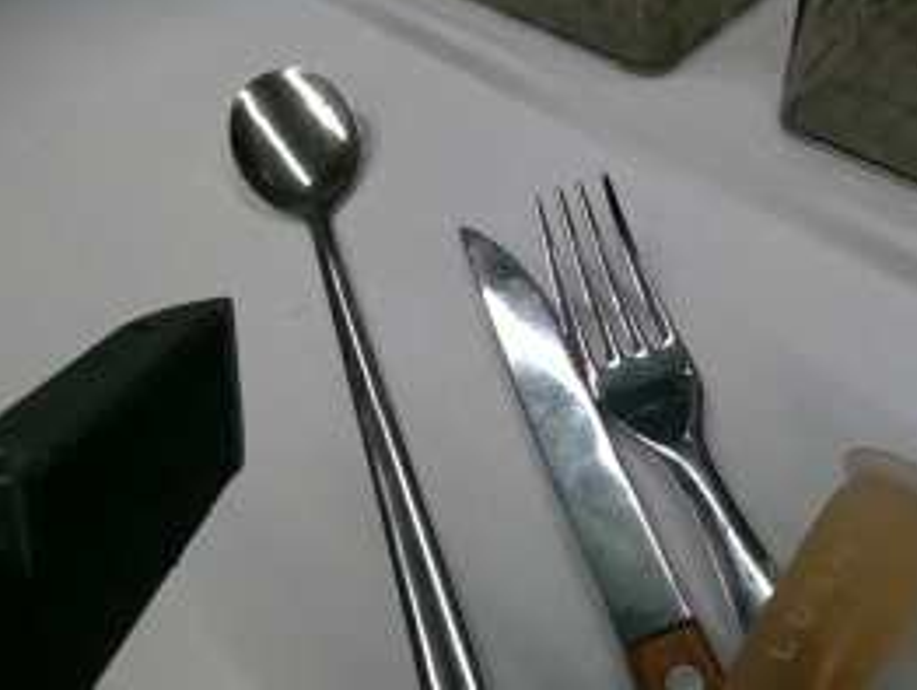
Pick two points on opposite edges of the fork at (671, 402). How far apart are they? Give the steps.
Physical span ≈ 1.8 cm
Edge pixels: (621, 425), (701, 389)
Span in the image = √((701 - 621)² + (425 - 389)²) = 88 px
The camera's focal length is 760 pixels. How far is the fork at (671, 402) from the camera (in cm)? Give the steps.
Distance from the camera = focal length · physical span / span in the image = 760 · 1.8 / 88 = 15.5 cm
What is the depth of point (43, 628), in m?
0.06
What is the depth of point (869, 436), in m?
0.15
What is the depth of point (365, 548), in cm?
14.4
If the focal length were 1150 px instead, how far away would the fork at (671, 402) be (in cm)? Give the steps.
Distance from the camera = focal length · physical span / span in the image = 1150 · 1.8 / 88 = 23.5 cm
